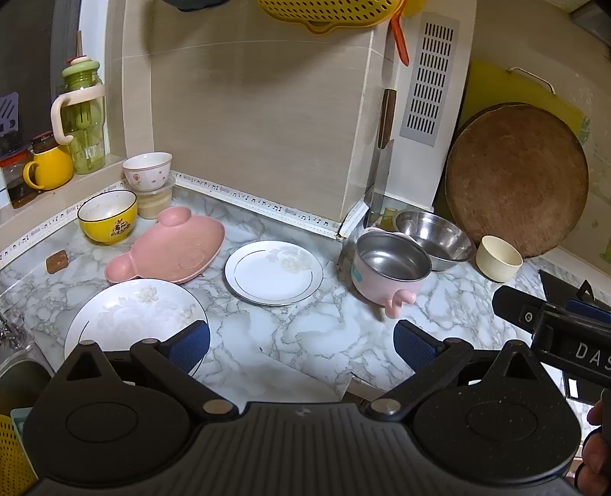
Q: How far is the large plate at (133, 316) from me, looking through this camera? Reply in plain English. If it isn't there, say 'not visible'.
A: The large plate at (133, 316) sits 0.353 meters from the camera.
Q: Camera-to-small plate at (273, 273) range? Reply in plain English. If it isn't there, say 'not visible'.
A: The photo places the small plate at (273, 273) at a depth of 0.470 meters.
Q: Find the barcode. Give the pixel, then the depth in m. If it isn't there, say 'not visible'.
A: not visible
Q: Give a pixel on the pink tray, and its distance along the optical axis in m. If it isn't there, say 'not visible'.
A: (170, 250), 0.484 meters
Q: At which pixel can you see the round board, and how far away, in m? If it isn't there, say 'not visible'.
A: (517, 177), 0.477 meters
